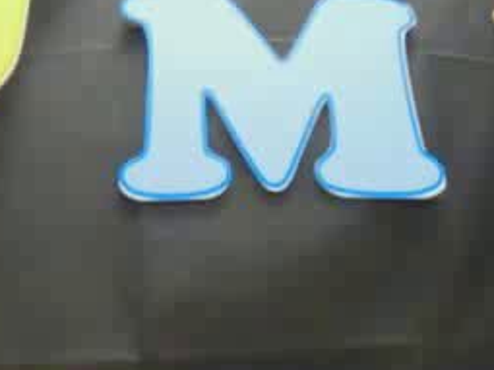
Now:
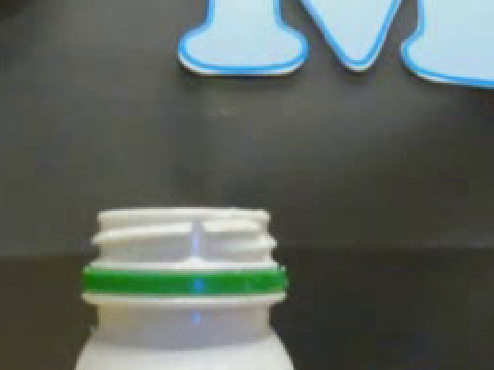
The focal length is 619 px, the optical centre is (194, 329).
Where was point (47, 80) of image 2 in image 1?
[4, 205]
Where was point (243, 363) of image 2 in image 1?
out of view
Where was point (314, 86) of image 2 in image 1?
[238, 207]
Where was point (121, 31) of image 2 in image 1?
[70, 157]
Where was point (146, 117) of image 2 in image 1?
[91, 240]
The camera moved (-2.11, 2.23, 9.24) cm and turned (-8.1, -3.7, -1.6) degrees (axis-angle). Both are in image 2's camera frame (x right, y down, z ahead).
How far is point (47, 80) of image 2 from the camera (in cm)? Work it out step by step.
Match in image 1: (4, 205)
Lens distortion: too large to triangulate
Depth by eye ≈ 55.6 cm
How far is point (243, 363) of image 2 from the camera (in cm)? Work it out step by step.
Match in image 1: out of view, so can't triangulate
Depth by eye ≈ 11.6 cm
